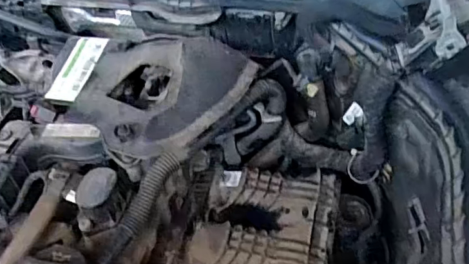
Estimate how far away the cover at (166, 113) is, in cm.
52.7
